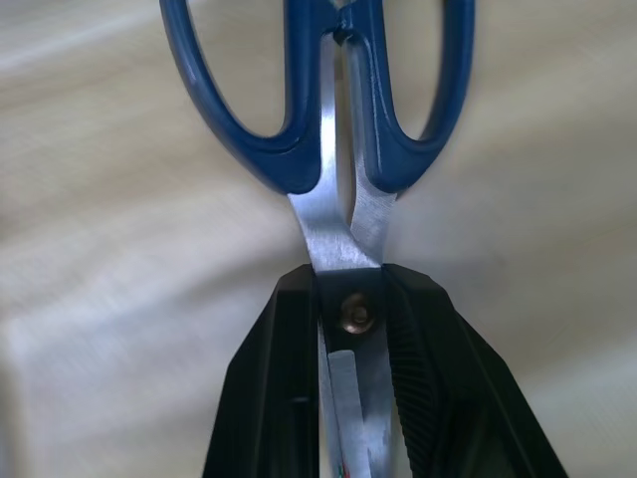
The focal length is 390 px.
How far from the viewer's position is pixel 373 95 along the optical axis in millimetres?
92

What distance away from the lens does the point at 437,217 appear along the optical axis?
0.105 meters

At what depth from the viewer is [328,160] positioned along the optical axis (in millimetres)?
93

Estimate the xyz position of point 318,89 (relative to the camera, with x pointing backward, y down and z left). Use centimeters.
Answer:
(-9.2, -3.6, 0.0)

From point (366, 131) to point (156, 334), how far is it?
79 mm

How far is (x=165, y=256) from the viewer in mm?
110

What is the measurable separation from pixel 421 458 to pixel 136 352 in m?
0.080

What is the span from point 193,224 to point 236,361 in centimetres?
5.3

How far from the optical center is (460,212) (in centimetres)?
10.7

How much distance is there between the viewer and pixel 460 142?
0.107 m

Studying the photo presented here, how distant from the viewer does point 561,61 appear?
0.107m

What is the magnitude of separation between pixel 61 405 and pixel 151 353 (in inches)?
1.19

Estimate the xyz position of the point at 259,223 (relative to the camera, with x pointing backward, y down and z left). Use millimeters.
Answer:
(-109, -5, 16)

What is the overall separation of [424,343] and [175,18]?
3.31 inches

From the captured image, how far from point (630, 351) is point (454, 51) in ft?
0.304

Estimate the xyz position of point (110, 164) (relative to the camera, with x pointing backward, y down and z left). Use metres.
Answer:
(-0.111, -0.022, 0.059)

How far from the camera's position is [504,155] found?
0.108 metres

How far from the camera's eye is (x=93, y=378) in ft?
0.361
